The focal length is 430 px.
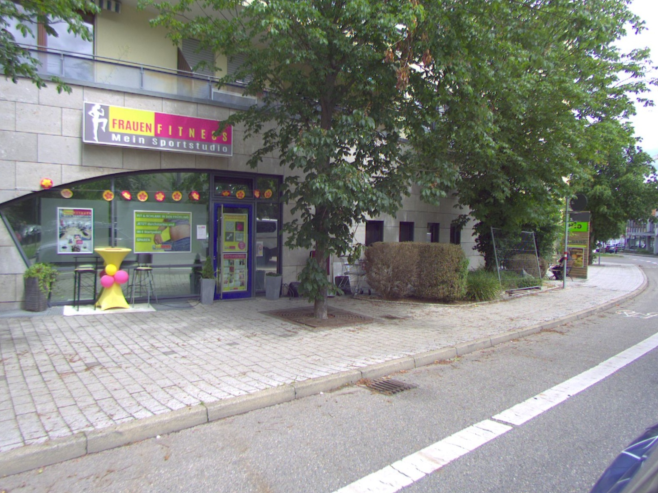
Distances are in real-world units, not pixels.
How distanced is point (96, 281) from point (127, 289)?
0.88m

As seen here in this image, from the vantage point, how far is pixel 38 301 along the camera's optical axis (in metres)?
7.34

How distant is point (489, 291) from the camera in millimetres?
11660

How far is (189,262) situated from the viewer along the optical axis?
928 cm

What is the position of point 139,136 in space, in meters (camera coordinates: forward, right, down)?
(8.27, -3.81, -2.12)

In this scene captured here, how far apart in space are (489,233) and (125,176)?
1078cm

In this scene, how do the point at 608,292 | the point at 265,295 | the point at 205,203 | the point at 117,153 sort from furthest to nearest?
the point at 608,292, the point at 265,295, the point at 205,203, the point at 117,153

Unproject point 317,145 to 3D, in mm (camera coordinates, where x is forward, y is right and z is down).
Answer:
(6753, -187, -1532)

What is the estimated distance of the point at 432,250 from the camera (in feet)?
35.0

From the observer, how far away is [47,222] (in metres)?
7.81

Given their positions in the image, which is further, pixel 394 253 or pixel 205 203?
pixel 394 253

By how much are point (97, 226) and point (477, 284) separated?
941cm

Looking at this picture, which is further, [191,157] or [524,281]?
[524,281]

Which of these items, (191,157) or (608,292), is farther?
(608,292)

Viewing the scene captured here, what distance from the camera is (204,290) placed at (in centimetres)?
896

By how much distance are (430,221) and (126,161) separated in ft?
32.7

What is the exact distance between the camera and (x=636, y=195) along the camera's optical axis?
30.5m

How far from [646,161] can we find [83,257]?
35.3m

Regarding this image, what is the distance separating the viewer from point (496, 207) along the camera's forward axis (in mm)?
12942

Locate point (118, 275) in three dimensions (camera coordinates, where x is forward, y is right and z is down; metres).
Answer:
(7.90, -4.04, 0.53)

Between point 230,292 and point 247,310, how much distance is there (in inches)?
60.2

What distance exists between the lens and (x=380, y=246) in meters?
10.6

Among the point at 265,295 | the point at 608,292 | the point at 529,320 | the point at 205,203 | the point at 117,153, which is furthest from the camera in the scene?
the point at 608,292
